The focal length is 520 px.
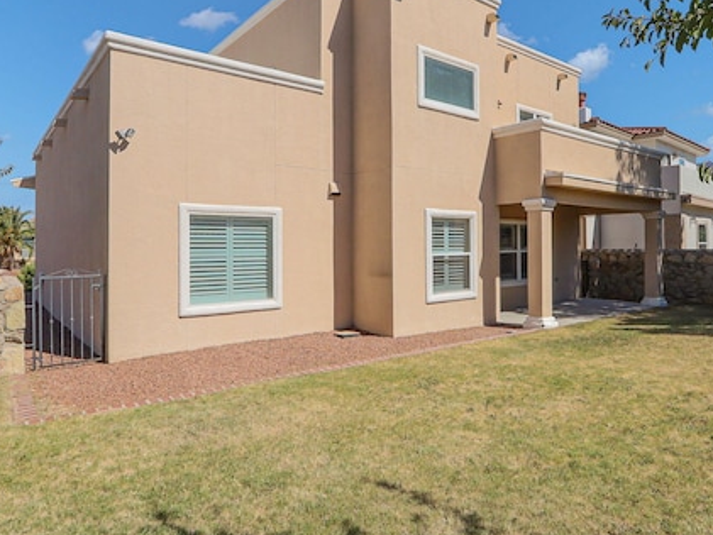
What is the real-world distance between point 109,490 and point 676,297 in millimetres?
18781

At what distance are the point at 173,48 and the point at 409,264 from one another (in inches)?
263

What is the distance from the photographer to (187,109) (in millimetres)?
10358

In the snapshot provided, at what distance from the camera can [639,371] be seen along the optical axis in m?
8.61

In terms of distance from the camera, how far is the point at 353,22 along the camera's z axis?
12.5 metres

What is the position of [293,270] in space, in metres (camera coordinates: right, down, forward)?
(-1.40, 0.03, 11.93)

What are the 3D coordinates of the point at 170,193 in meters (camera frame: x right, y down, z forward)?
(-3.61, -1.46, 10.26)

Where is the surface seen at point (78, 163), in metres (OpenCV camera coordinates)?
(-6.51, -2.48, 12.45)

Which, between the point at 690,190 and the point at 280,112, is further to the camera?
the point at 690,190

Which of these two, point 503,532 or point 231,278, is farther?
point 231,278

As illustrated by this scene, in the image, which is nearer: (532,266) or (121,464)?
(121,464)

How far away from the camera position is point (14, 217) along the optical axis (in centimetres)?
3797

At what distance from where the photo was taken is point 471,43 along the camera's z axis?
42.6 feet

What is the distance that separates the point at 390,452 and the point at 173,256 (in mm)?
6628

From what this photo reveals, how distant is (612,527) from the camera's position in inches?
157

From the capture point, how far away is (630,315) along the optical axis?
585 inches

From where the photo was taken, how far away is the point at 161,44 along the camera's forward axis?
9.94 m

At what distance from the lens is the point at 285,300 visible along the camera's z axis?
11.8 m

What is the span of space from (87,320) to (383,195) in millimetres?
6918

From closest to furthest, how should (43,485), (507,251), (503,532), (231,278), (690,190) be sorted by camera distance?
(503,532), (43,485), (231,278), (507,251), (690,190)

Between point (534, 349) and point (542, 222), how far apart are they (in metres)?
3.58

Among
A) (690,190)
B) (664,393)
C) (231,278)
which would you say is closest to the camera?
(664,393)

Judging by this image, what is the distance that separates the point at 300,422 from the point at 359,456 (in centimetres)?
125
